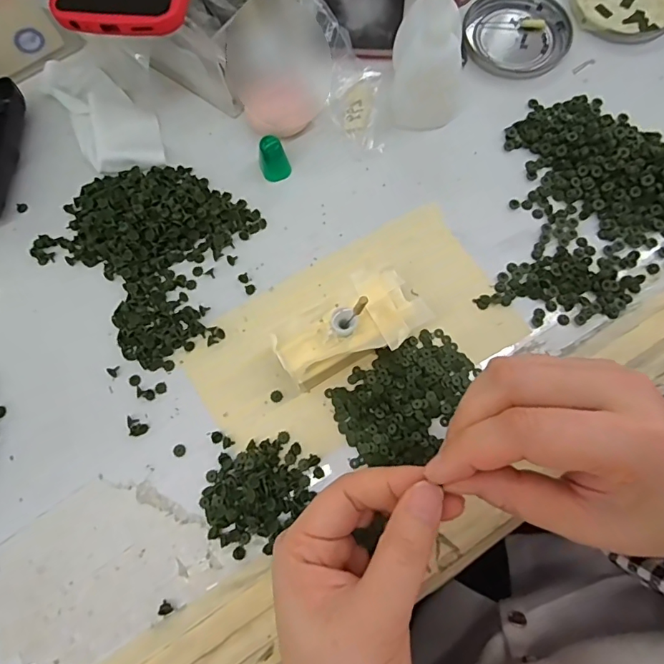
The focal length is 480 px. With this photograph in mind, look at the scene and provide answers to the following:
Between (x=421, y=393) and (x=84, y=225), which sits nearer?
(x=421, y=393)

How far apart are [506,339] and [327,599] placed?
0.18 meters

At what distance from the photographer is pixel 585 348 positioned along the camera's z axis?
29.6 cm

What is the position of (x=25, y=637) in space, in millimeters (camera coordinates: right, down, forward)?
(-169, 168, 267)

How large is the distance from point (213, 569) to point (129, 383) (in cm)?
12.2

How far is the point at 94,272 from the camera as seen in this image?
32.0 cm

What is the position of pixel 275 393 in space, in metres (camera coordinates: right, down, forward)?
(-0.035, 0.038, 0.297)

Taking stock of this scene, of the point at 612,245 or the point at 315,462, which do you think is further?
the point at 612,245

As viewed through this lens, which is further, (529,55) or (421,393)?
(529,55)

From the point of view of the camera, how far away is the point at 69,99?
1.138 feet

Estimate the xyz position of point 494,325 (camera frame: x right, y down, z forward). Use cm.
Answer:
(10.3, -0.5, 30.3)

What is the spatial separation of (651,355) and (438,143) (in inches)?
7.70

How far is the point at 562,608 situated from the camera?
1.032ft

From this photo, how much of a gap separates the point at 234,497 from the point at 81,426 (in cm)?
10.7

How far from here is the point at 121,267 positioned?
312mm

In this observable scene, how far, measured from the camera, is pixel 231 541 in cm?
27.4

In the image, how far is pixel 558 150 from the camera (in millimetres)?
325

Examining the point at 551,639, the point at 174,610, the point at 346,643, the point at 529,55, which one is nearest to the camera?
the point at 346,643

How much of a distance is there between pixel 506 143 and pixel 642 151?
0.278 ft

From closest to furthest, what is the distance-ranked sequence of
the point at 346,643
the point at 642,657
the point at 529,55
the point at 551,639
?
the point at 346,643 < the point at 642,657 < the point at 551,639 < the point at 529,55

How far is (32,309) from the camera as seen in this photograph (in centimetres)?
31.4

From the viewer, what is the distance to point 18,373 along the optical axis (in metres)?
0.30

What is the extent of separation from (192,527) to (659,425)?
0.24 metres
